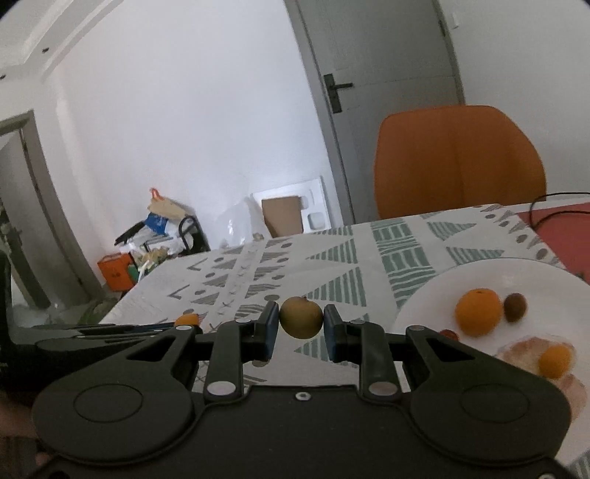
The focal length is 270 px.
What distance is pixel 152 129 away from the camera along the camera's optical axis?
160.1 cm

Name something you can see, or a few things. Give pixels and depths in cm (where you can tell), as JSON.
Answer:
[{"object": "round brownish-green fruit", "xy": [301, 318], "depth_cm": 12.4}, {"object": "small orange fruit", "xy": [556, 361]}, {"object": "brown fruit", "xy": [515, 307], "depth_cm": 18.0}, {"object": "white plate", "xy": [424, 295], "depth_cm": 21.7}]

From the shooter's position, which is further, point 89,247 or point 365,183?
point 89,247

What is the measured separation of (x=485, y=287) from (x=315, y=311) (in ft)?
0.60

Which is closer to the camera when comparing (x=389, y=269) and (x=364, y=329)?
(x=364, y=329)

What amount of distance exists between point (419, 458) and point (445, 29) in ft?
5.92

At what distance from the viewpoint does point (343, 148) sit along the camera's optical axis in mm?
1519

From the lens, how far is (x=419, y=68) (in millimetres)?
1224

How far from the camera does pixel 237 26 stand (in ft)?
4.05

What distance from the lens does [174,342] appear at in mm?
76

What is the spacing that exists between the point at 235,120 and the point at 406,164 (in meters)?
1.28

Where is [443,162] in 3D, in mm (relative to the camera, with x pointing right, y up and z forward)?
(347, 201, 601)

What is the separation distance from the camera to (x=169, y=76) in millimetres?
1415

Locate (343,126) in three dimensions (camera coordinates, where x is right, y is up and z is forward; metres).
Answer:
(0.223, 0.664, 1.456)

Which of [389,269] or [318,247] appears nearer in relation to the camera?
[389,269]

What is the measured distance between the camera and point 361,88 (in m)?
1.34

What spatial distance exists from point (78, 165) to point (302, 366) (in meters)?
2.71

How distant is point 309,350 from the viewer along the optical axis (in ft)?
0.79
